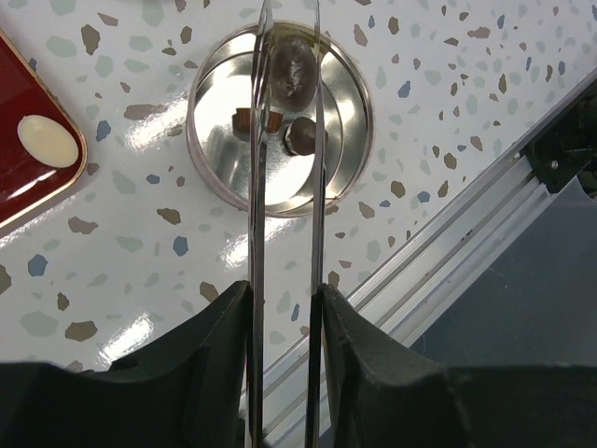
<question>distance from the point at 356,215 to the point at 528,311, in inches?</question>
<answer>10.1</answer>
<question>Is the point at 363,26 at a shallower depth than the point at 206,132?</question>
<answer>no</answer>
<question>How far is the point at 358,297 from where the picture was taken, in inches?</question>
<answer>13.9</answer>
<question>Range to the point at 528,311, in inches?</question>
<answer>16.9</answer>
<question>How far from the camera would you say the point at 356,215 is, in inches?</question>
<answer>13.6</answer>
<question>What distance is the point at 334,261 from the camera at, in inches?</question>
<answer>13.5</answer>
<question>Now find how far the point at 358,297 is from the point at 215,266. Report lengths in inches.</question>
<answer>5.5</answer>
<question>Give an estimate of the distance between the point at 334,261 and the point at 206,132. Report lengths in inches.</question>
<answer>6.3</answer>
